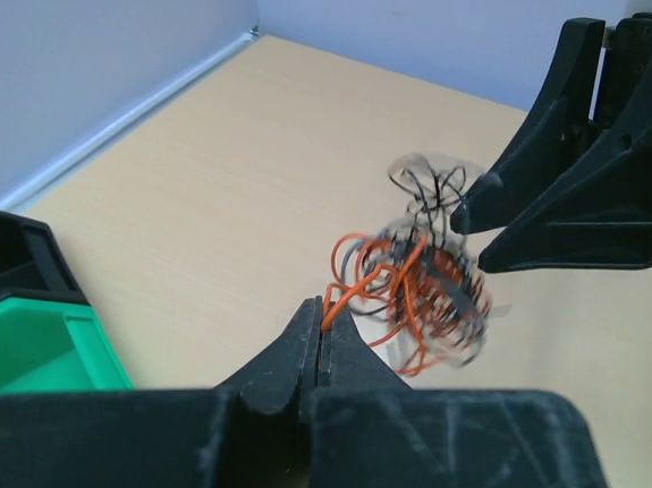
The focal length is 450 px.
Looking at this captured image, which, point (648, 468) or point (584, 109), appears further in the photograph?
point (648, 468)

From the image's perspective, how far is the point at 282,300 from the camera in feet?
1.41

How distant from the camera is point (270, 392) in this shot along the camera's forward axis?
74 millimetres

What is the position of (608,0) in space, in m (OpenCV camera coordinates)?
(0.360, -0.311, 0.557)

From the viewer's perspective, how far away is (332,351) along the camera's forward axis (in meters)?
0.10

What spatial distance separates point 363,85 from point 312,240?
1.086ft

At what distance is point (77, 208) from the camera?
1.645ft

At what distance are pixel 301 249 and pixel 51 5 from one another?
367 mm

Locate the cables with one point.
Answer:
(414, 282)

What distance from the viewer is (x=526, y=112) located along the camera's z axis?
66.6 centimetres

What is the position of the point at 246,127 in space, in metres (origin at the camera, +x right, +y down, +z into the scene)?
(-0.107, -0.158, 0.611)

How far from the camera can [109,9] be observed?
54.4cm

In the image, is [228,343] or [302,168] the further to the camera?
[302,168]

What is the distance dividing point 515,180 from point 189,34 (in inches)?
23.89

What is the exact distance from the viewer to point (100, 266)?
1.474ft

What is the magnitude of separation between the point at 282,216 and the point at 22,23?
0.32 meters

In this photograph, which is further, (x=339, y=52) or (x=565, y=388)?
(x=339, y=52)

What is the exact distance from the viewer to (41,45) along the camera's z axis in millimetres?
488
